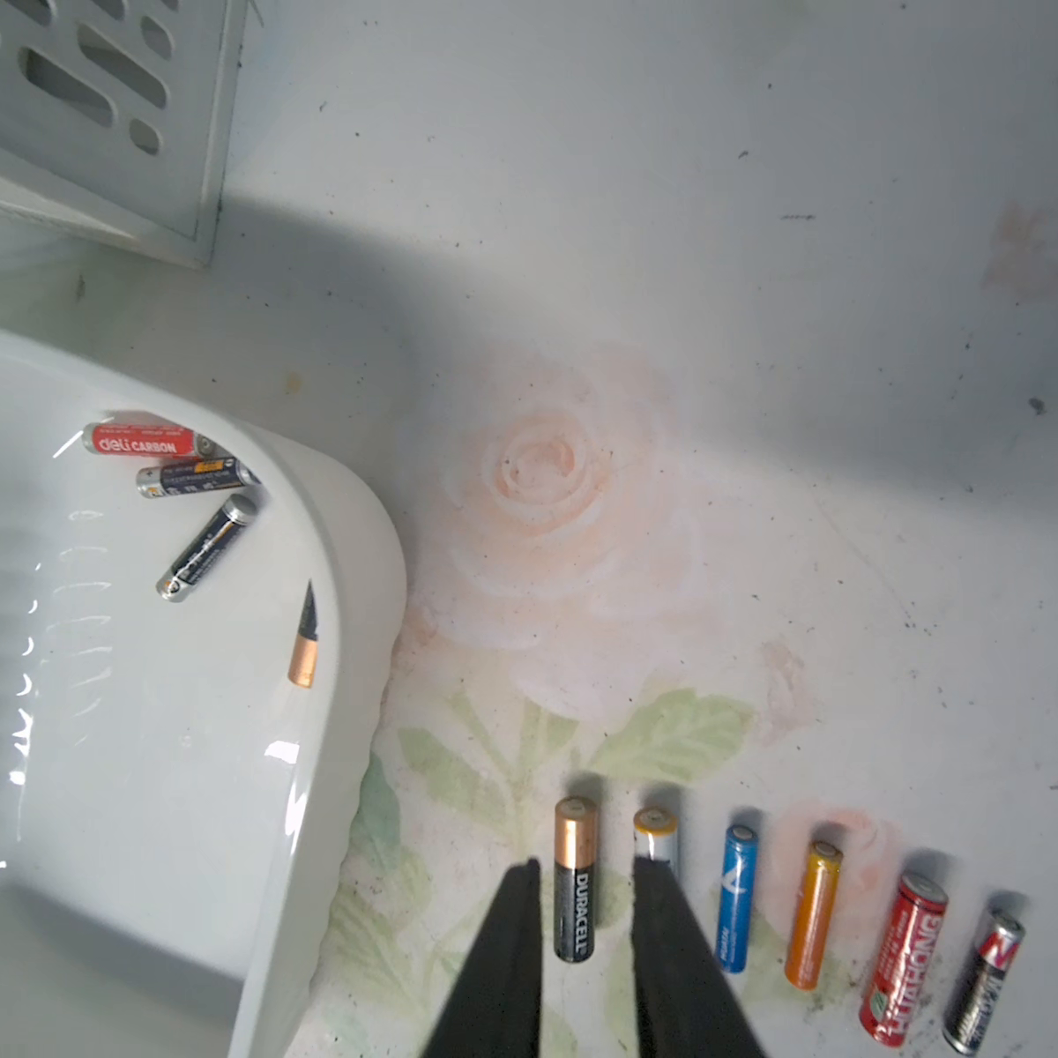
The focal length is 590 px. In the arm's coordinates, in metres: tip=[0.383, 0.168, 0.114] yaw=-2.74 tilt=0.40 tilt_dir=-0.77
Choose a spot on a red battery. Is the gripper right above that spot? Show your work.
Red battery: pixel (108, 438)
Going straight down, the gripper lands at: (621, 676)
Offset right in the image ≈ -0.173 m
Offset up in the image ≈ 0.073 m
Image right, in the arm's axes = (cos(yaw), sin(yaw)) = (cos(-2.74), sin(-2.74)) = (-0.920, -0.391)
Image up, in the arm's axes = (-sin(yaw), cos(yaw)) = (0.391, -0.920)
Move = offset right × image right + offset up × image up = -0.173 × (-0.920, -0.391) + 0.073 × (0.391, -0.920) = (0.188, 0.000) m
Goal = tip + move = (0.383, 0.168) + (0.188, 0.000) = (0.571, 0.168) m
Distance to move = √(0.188² + 0.000²) = 0.188 m
Lined up (within 0.02 m)? 0.188 ≥ 0.02, so no
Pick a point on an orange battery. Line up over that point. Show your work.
Orange battery: pixel (814, 912)
Going straight down, the gripper lands at: (621, 676)
Offset right in the image ≈ 0.061 m
Offset up in the image ≈ -0.065 m
Image right, in the arm's axes = (cos(yaw), sin(yaw)) = (cos(-2.74), sin(-2.74)) = (-0.920, -0.391)
Image up, in the arm's axes = (-sin(yaw), cos(yaw)) = (0.391, -0.920)
Move = offset right × image right + offset up × image up = 0.061 × (-0.920, -0.391) + (-0.065) × (0.391, -0.920) = (-0.082, 0.036) m
Goal = tip + move = (0.383, 0.168) + (-0.082, 0.036) = (0.301, 0.204) m
Distance to move = √((-0.082)² + 0.036²) = 0.090 m
Already lined up (within 0.02 m)? 0.090 ≥ 0.02, so no
